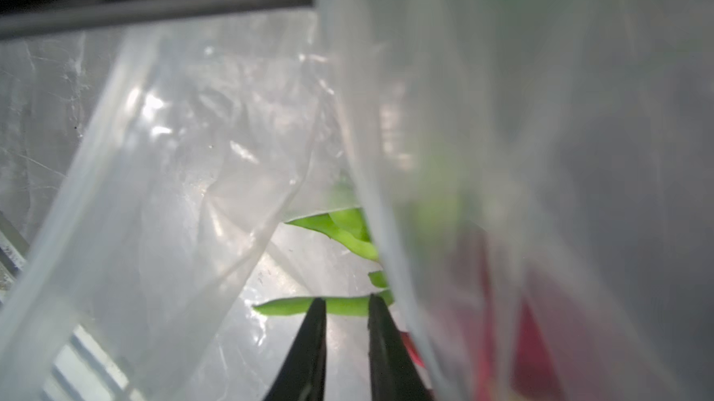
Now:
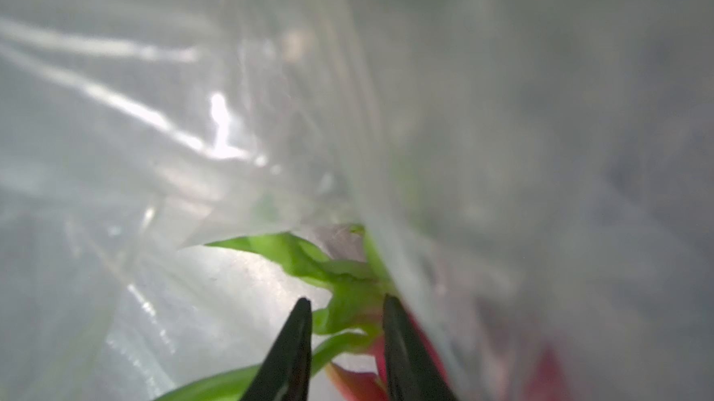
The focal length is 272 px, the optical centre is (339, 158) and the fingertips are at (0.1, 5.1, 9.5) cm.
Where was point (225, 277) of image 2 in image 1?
[298, 249]
